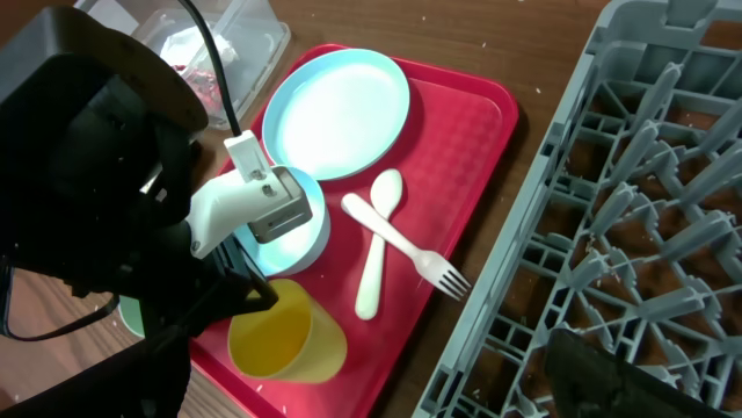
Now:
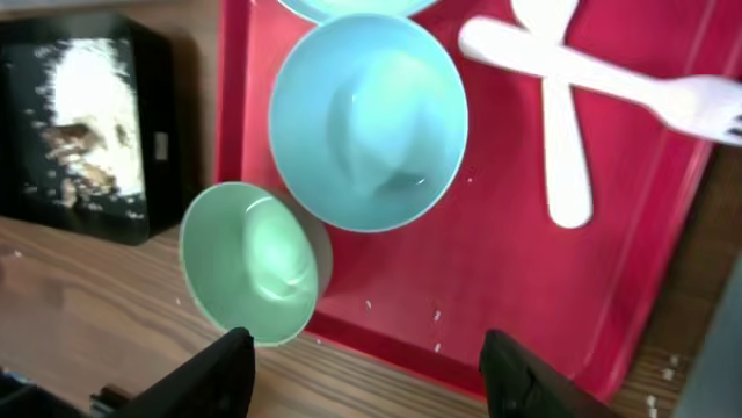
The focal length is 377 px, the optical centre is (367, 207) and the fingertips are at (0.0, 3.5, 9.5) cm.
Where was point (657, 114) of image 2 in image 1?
[414, 265]
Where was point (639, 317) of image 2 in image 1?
[376, 390]
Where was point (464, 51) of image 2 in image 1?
[343, 208]
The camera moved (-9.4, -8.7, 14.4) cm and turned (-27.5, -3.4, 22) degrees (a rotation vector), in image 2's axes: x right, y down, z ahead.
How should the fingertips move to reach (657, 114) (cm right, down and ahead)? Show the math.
Same point in image 1: (414, 265)
Lens distortion: small
Without the rotation = (414, 265) rotated by (27.5, 3.4, -22) degrees = (423, 55)
Shift in x = 423 - 657 = -234 px
Pixels from centre = 423 - 367 = 56 px
Depth = (focal length * move right - pixels from centre * move ahead) / shift = (377 * (-9.4) - 56 * 14.4) / (-234) = (-3543.8 - 806.4) / (-234) = -4350.2 / (-234) = 18.6 cm
Right of the camera: about 14.5 cm
Down from the camera: about -4.7 cm
From the fingertips = (right, down, depth) - fingertips = (14.5, -4.7, 18.6) - (0.0, 3.5, 9.5) = (14.5, -8.2, 9.1) cm
Between the fingers? no
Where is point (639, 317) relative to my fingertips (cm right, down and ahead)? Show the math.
Same point in image 1: (376, 390)
Lens distortion: small
Without the rotation = (376, 390) rotated by (27.5, 3.4, -22) degrees = (425, 182)
Shift in x = 425 - 639 = -214 px
Pixels from centre = 425 - 367 = 58 px
Depth = (focal length * move right - pixels from centre * move ahead) / shift = (377 * (-9.4) - 58 * 14.4) / (-214) = (-3543.8 - 835.2) / (-214) = -4379 / (-214) = 20.5 cm
Right of the camera: about 15.0 cm
Down from the camera: about 6.0 cm
From the fingertips = (right, down, depth) - fingertips = (15.0, 6.0, 20.5) - (0.0, 3.5, 9.5) = (15.0, 2.5, 11.0) cm
Between the fingers? no
